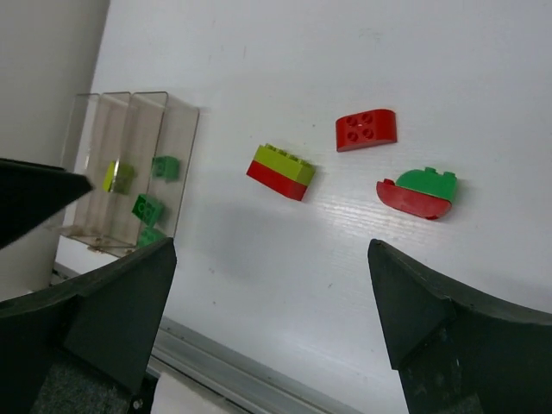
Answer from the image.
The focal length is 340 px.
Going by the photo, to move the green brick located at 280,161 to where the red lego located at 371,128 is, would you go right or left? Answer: right
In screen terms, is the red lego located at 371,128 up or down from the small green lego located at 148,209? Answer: up
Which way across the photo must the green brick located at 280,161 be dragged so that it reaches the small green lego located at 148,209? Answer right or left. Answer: left
